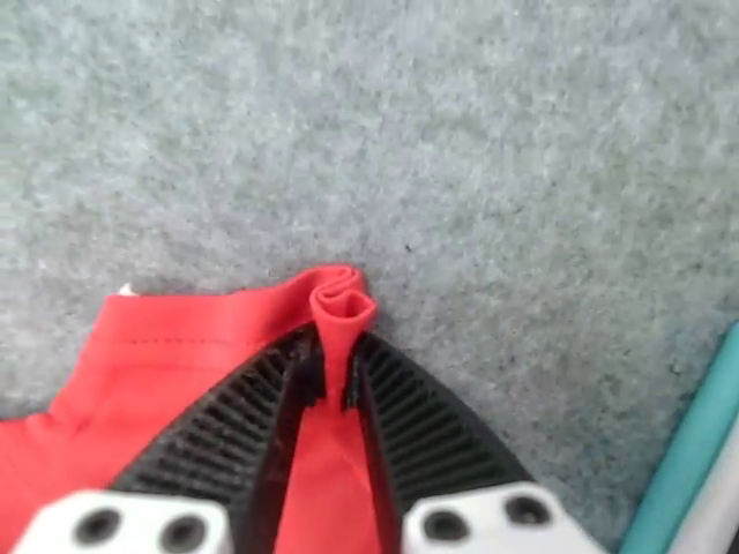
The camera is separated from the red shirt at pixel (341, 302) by 11.4 cm.
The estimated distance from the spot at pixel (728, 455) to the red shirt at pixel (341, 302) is 8.6 cm.
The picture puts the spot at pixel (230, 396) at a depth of 10.0 cm.
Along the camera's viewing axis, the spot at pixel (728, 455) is 10.8 cm out.
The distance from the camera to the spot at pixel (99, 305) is 12.2 cm.
